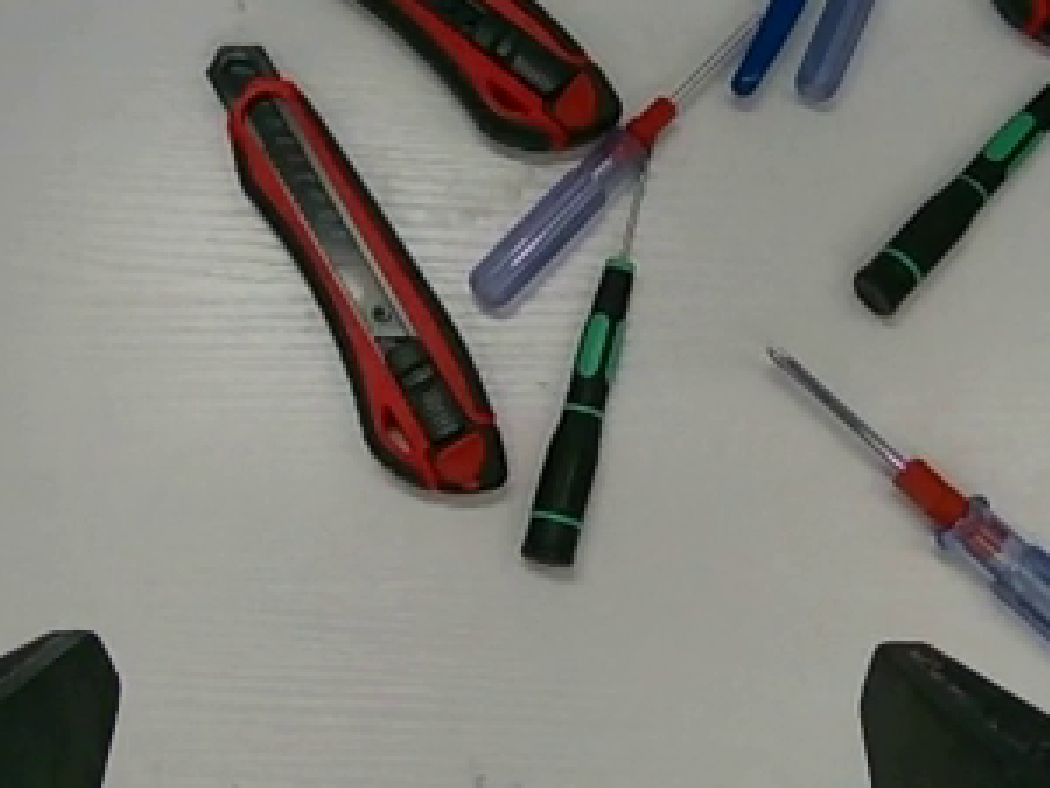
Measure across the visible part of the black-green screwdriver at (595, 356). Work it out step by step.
Actual size ≈ 12.8 cm
Endpoints: (546, 566), (637, 177)
Size in pixels = √((637 − 546)² + (566 − 177)²) = 400 px
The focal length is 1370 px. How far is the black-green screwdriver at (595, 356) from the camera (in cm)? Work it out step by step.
Distance = focal length × actual size ÷ size in pixels = 1370 × 12.8 ÷ 400 = 43.8 cm
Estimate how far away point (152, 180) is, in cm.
43.4
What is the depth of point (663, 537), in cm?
42.7
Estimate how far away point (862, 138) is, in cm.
43.9
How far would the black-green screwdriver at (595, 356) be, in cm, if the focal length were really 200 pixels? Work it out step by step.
Distance = focal length × actual size ÷ size in pixels = 200 × 12.8 ÷ 400 = 6.4 cm
